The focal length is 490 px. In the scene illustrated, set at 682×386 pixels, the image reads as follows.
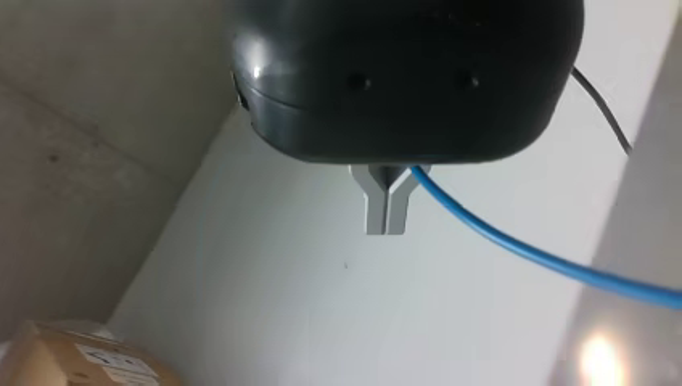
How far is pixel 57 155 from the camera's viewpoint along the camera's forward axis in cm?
188.6

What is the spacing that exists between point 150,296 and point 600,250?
1966 millimetres

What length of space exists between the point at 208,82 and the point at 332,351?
154.7 centimetres

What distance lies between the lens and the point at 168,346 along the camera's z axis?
1705 millimetres

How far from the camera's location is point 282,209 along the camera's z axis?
1.695 m

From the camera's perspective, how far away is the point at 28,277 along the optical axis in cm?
186.0

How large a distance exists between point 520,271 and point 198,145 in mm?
1710

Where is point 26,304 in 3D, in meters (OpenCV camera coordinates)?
(-1.219, 0.368, 1.865)

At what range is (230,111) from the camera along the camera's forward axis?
2387 mm

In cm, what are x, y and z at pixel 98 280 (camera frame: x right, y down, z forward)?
(-102.9, 30.1, 203.9)

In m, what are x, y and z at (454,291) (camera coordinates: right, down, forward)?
(0.242, 0.188, 1.097)

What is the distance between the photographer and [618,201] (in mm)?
266

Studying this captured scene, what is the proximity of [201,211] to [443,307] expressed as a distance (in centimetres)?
129.0

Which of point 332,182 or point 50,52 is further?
point 50,52

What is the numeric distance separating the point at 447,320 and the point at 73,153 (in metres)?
1.617

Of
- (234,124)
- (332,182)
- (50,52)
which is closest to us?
(332,182)

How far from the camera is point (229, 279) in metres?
1.684

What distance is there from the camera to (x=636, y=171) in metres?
0.268

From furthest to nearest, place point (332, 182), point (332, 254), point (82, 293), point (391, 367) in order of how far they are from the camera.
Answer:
point (82, 293), point (332, 182), point (332, 254), point (391, 367)

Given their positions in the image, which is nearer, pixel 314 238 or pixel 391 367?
pixel 391 367

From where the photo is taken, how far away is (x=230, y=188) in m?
1.998

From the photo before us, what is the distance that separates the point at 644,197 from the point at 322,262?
3.935ft
